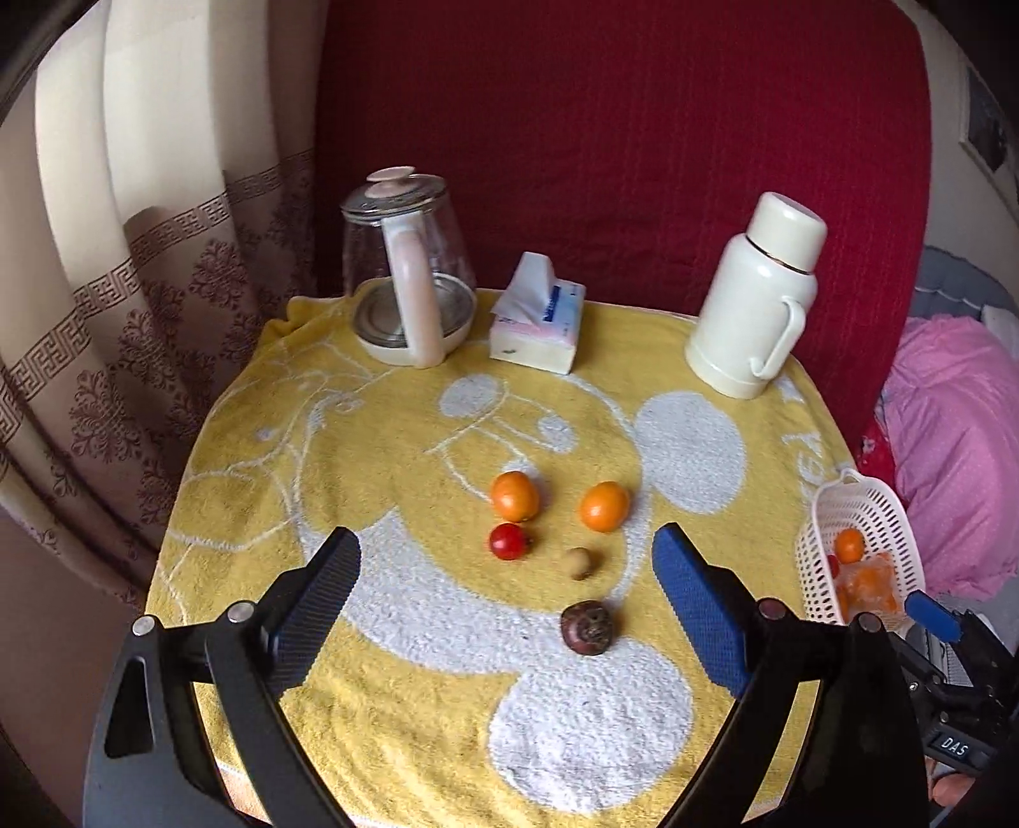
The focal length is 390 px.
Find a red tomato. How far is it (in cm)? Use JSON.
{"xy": [510, 542], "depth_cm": 28.4}
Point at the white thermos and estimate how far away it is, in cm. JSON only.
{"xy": [755, 300], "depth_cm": 34.0}
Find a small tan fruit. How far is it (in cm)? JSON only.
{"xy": [580, 562], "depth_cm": 27.3}
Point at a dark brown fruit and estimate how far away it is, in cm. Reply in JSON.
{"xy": [588, 628], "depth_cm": 24.0}
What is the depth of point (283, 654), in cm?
6.4
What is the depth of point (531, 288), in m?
0.45
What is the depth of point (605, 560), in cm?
29.7
